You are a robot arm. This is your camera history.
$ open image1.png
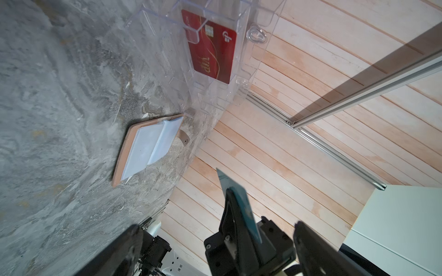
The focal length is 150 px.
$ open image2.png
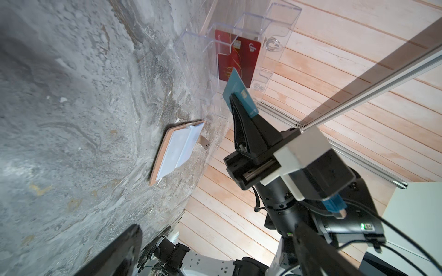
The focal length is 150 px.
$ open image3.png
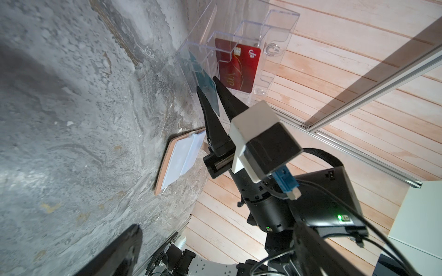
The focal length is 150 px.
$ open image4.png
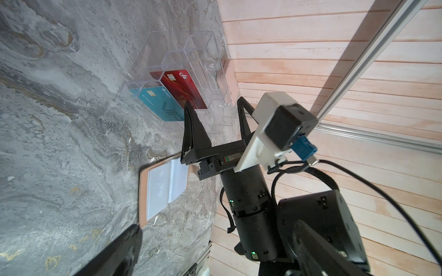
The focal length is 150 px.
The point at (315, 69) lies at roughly 52.5 cm from the camera.
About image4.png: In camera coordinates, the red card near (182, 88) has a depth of 21.8 cm.
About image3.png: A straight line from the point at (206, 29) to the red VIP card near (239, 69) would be 6.2 cm long.
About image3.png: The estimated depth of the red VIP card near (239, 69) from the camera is 20.5 cm.
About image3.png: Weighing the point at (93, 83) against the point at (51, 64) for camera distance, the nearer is the point at (51, 64).
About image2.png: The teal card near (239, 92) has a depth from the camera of 19.3 cm.
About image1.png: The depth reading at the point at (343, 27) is 36.9 cm.
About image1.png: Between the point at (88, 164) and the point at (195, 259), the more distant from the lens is the point at (195, 259).
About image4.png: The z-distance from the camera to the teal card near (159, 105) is 23.7 cm.
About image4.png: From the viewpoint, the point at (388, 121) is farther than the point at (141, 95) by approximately 43.4 cm.
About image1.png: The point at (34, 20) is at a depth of 8.3 cm.
